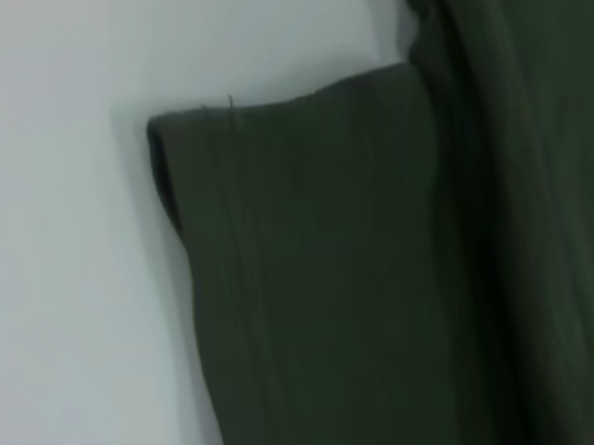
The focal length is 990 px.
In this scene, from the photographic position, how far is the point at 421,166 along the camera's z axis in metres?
0.274

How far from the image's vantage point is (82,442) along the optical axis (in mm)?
196

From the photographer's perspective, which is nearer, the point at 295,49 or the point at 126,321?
the point at 126,321

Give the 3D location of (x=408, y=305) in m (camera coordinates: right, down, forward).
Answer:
(0.028, 0.021, 0.256)

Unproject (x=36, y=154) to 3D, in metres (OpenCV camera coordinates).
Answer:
(-0.055, -0.015, 0.211)

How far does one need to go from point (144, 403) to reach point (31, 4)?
9.3 centimetres

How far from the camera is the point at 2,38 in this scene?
0.216 m

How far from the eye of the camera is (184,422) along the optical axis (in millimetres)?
208

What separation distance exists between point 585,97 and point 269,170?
112 millimetres

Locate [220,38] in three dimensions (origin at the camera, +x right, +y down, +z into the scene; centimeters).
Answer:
(-1.9, -4.5, 24.8)

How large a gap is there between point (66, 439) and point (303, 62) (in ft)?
0.385

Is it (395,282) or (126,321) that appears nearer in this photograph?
(126,321)

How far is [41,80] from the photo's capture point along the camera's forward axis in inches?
8.57

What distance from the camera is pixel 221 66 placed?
0.245m

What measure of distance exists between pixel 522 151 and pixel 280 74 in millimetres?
71

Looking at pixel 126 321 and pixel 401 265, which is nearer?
pixel 126 321

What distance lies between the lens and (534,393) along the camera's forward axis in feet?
0.852

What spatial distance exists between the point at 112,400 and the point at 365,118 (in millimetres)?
108

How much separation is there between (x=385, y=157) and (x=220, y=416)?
0.089m

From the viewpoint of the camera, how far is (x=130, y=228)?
21.6cm

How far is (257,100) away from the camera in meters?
0.250
